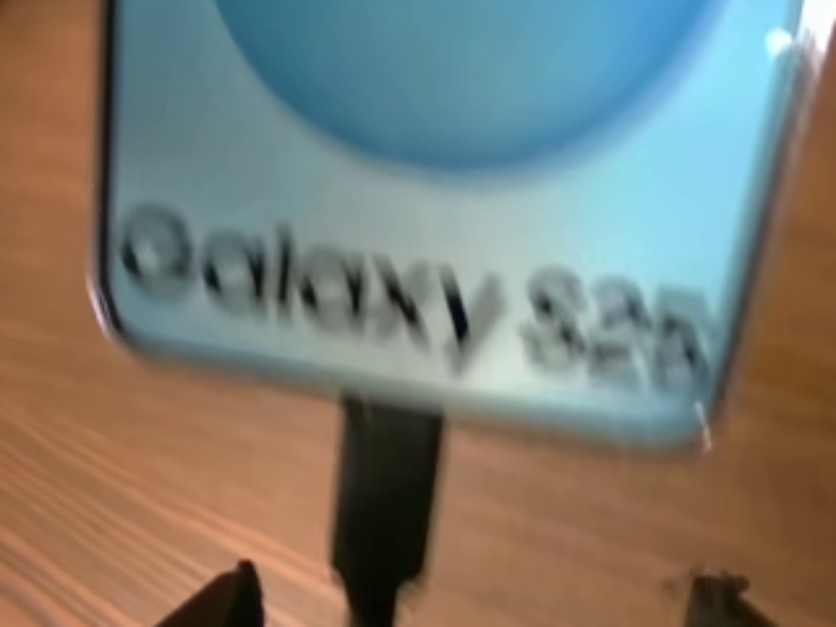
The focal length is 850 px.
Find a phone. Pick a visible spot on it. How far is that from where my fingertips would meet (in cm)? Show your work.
Where the fingertips would meet: at (470, 614), depth ≈ 9.5 cm
Phone: at (466, 43), depth ≈ 8.4 cm
Forward = object depth − fingertip depth = 8.4 − 9.5 = -1.1 cm
Right of the fingertips ≈ 0.0 cm
Down from the fingertips ≈ -6.0 cm
Total distance = √(forward² + right² + down²) = √((-1.1)² + 0.0² + (-6.0)²) = 6.1 cm
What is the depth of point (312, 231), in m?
0.089
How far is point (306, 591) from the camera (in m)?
0.397
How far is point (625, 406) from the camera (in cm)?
8.9
